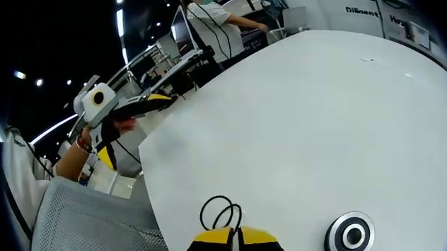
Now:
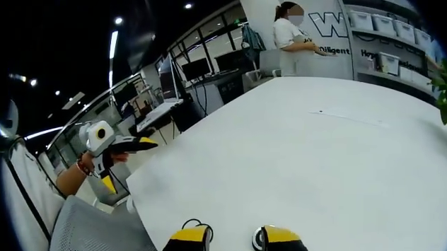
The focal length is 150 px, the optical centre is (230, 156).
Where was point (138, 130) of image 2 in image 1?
[151, 91]
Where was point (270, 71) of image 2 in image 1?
[296, 28]
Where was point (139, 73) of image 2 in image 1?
[155, 45]
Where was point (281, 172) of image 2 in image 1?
[350, 123]
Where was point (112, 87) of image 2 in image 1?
[128, 63]
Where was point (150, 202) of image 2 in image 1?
[161, 171]
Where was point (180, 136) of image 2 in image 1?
[202, 88]
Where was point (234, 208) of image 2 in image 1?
[287, 178]
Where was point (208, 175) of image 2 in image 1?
[240, 128]
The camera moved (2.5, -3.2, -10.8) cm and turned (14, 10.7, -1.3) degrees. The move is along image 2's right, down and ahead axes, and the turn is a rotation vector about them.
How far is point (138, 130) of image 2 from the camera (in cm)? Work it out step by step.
In image 1: (151, 91)
Lens distortion: too large to triangulate
Estimated depth ≈ 58.8 cm
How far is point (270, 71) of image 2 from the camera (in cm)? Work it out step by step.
In image 1: (296, 28)
Lens distortion: too large to triangulate
Estimated depth ≈ 200.0 cm
